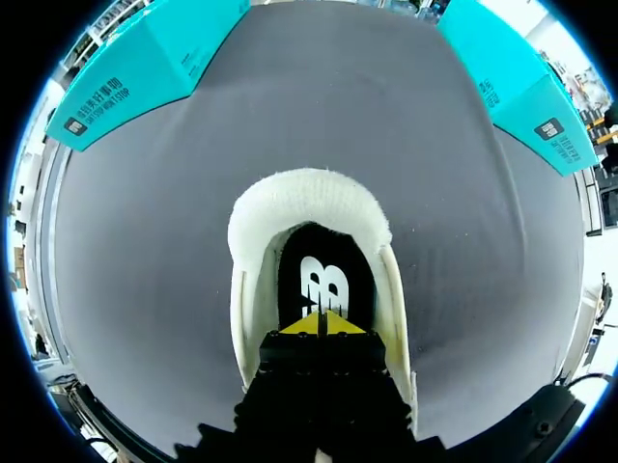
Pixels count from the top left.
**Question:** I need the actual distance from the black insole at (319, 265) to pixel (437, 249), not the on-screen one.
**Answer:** 0.117m

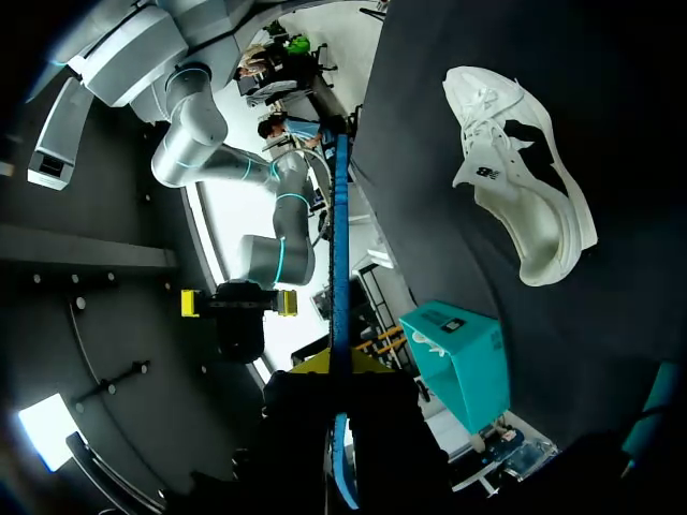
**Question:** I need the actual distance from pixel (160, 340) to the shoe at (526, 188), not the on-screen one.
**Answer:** 3.229m

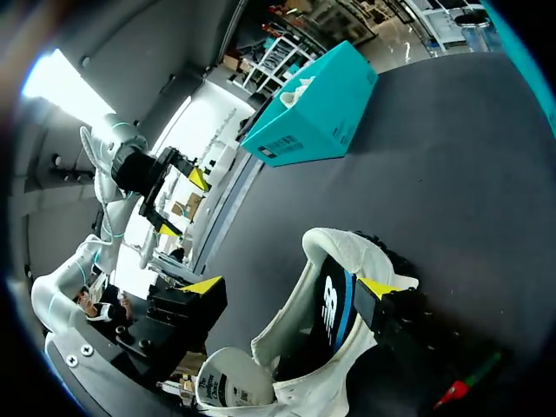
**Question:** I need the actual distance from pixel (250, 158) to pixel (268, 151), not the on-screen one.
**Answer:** 0.707m

